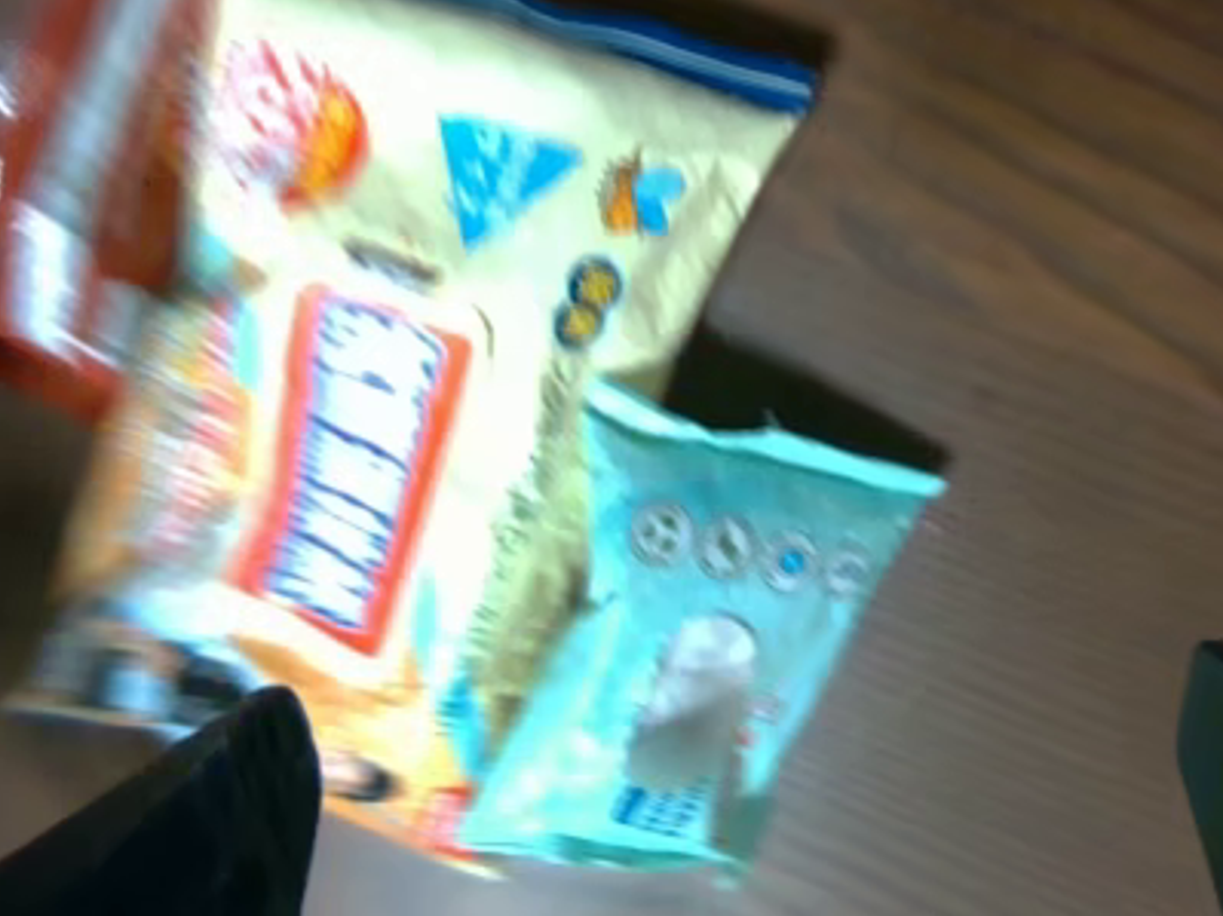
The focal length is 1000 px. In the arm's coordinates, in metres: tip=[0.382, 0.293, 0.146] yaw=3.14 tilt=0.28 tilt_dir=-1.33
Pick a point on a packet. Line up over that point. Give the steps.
Packet: pixel (752, 522)
Where the gripper would land: (763, 453)
Offset right in the picture: about -0.002 m
Offset up in the picture: about -0.015 m
Picture right, in the arm's axes = (cos(yaw), sin(yaw)) = (cos(3.14), sin(3.14)) = (-1.000, 0.002)
Picture up, in the arm's axes = (-sin(yaw), cos(yaw)) = (-0.002, -1.000)
Move = offset right * picture right + offset up * picture up = -0.002 * (-1.000, 0.002) + (-0.015) * (-0.002, -1.000) = (0.002, 0.015) m
Goal = tip + move = (0.382, 0.293) + (0.002, 0.015) = (0.384, 0.308) m
Distance to move = sqrt(0.002^2 + 0.015^2) = 0.015 m
Lined up already (within 0.02 m)? 0.015 < 0.02, so yes
